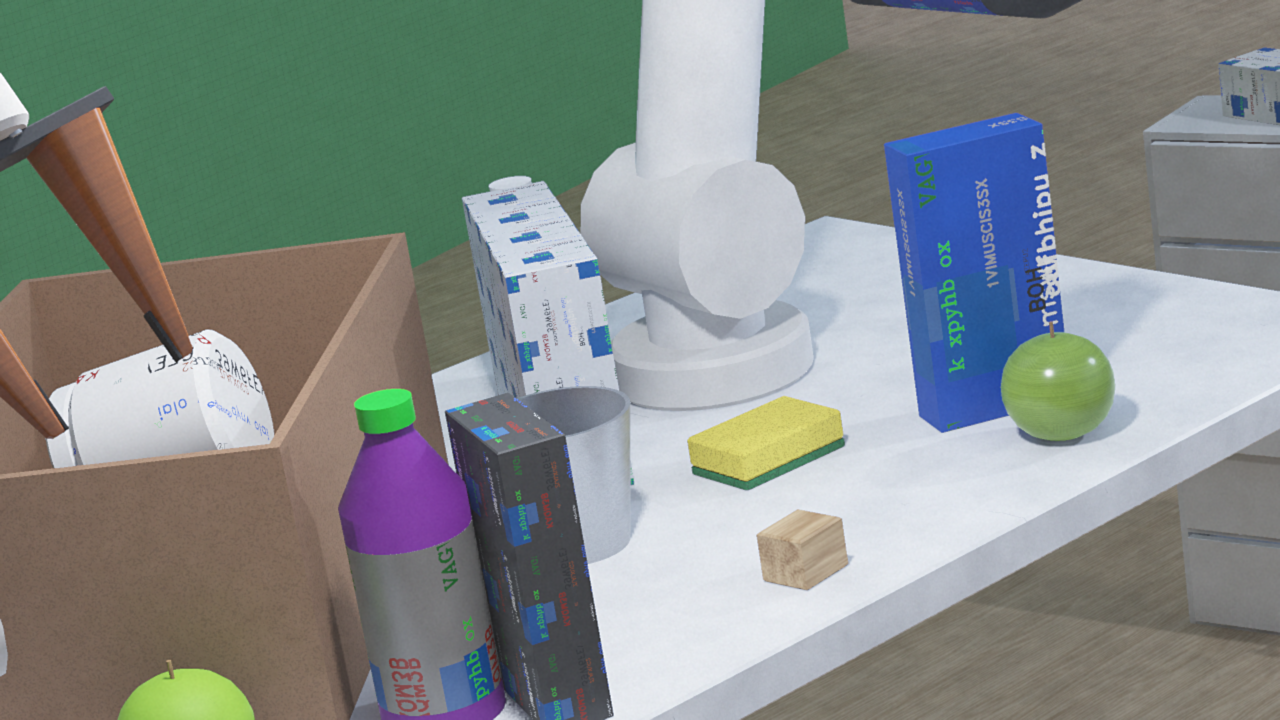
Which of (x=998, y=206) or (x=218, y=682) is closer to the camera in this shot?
(x=218, y=682)

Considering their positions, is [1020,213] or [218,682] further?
[1020,213]

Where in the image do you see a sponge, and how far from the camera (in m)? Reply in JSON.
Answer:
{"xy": [765, 442], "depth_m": 1.687}

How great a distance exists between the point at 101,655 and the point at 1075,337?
631 millimetres

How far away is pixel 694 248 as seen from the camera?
5.886 ft

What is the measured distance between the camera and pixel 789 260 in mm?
1843

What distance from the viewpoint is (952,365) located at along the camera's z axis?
171.4 centimetres

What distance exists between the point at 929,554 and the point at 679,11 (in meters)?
0.449

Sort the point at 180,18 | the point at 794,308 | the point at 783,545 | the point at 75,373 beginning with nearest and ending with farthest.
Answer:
the point at 783,545, the point at 75,373, the point at 794,308, the point at 180,18

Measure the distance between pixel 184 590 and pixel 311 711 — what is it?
0.309ft

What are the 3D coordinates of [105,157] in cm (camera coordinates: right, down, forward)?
(-18.5, -7.0, 93.0)

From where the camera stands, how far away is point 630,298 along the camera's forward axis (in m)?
2.100

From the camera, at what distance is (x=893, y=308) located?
1.978 m

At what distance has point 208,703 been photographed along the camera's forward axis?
1368 millimetres

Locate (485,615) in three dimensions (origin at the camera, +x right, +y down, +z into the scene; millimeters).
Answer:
(-82, 136, 1424)

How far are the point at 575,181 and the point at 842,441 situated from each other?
4.235 metres

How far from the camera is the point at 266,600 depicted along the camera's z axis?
1.413m

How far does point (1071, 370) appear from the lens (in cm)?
164.7
